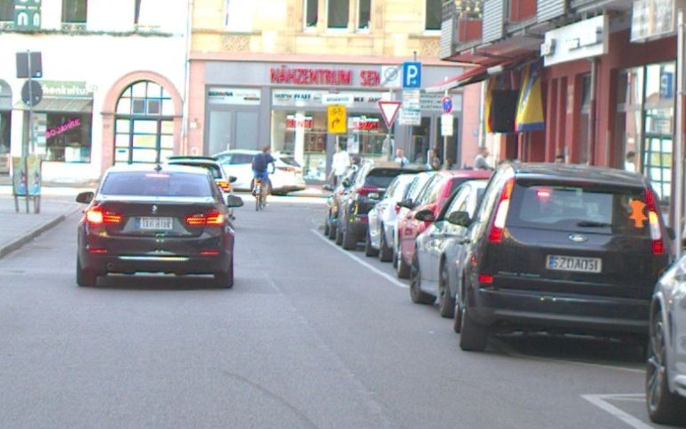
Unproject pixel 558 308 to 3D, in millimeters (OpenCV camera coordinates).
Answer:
(1729, 747, 24612)

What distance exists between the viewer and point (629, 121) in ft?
186

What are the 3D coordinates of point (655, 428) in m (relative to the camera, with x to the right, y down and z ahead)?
(1.91, 1.30, 18.87)

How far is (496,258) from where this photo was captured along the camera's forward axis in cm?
2547

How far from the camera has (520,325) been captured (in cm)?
2506

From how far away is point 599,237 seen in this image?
81.2ft

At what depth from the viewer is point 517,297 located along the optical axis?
24.7m

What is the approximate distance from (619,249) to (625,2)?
2393 centimetres

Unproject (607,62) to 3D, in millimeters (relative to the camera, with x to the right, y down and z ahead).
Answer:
(5169, -2937, 59838)

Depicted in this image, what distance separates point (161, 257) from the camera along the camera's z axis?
111 ft

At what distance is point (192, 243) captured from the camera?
33.8m

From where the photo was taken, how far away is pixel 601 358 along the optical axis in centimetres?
2581

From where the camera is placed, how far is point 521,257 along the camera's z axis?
24.9 m
